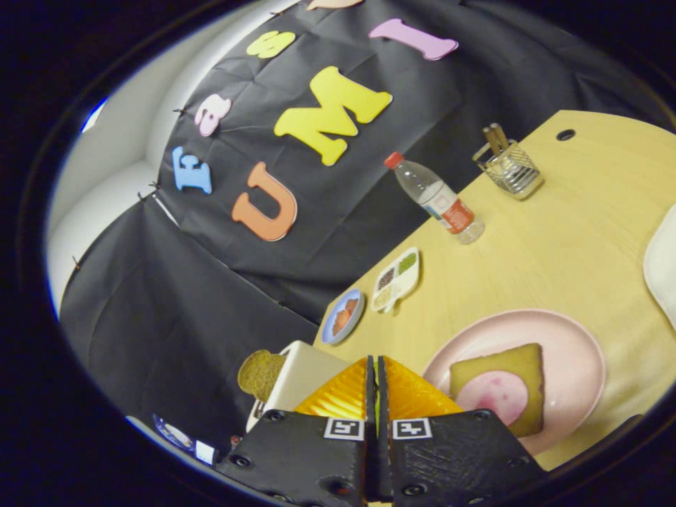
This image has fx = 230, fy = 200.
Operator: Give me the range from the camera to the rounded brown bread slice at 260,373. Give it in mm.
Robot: 257 mm
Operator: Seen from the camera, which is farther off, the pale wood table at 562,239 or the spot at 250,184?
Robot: The spot at 250,184
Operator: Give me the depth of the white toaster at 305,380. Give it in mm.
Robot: 244 mm
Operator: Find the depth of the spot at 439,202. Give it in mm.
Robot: 352 mm
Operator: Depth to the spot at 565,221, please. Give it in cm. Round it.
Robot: 19 cm
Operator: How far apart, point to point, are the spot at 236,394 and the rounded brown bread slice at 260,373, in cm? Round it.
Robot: 86 cm
